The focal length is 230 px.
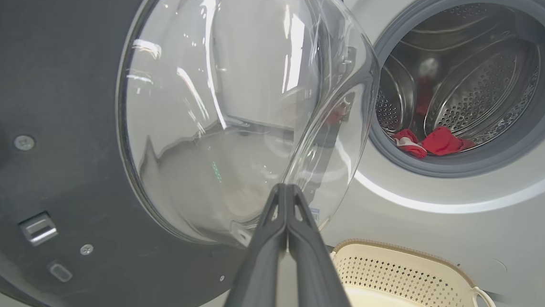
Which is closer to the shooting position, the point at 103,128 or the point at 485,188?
the point at 103,128

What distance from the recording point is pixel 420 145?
0.470 m

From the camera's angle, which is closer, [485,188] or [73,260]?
[73,260]

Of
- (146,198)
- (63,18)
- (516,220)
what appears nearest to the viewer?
(63,18)

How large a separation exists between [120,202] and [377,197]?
47.1cm

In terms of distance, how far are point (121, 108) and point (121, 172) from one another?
0.039 metres

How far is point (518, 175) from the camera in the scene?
0.372 meters

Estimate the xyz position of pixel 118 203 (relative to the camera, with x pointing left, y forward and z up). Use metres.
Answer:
(0.096, 0.148, -0.031)

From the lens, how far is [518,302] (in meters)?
0.465

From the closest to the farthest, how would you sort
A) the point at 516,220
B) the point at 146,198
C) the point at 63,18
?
the point at 63,18, the point at 146,198, the point at 516,220

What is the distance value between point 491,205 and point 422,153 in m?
0.149

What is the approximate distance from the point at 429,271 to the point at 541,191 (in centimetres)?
24.2

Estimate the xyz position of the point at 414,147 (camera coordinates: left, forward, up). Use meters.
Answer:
(-0.291, 0.462, 0.011)

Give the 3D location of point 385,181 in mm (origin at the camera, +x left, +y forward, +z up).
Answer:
(-236, 480, -60)

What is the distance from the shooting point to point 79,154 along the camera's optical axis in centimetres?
12.5

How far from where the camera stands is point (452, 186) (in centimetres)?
42.9

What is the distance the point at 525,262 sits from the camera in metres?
0.418

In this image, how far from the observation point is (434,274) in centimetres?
45.0

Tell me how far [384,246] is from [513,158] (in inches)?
10.88

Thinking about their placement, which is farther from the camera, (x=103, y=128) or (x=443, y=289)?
(x=443, y=289)

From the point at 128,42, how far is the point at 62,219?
0.333ft

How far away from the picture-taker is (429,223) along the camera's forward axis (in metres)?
0.465

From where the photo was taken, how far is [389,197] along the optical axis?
0.478 metres
